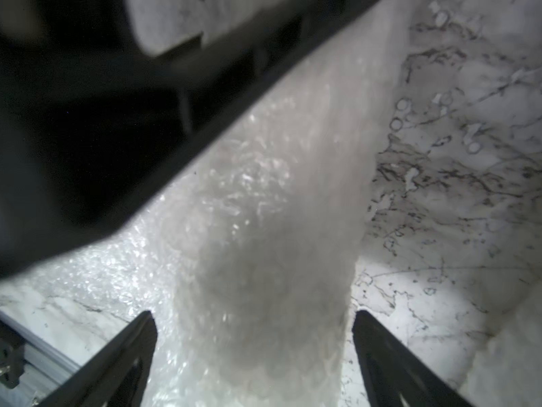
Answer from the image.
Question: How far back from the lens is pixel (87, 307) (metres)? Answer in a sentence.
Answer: The distance between the camera and pixel (87, 307) comes out to 0.189 m.

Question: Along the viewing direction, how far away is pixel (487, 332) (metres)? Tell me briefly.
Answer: The range from the camera to pixel (487, 332) is 0.124 m.

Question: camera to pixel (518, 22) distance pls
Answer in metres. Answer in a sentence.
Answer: The distance between the camera and pixel (518, 22) comes out to 0.095 m.

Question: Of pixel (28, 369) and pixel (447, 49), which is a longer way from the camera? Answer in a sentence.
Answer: Given pixel (28, 369) and pixel (447, 49), the farther one from the lens is pixel (28, 369).

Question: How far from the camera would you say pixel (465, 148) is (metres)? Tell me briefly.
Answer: Along the camera's viewing axis, pixel (465, 148) is 0.108 m out.

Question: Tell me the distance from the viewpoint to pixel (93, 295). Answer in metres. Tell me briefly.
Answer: The camera sees pixel (93, 295) at a depth of 0.183 m.

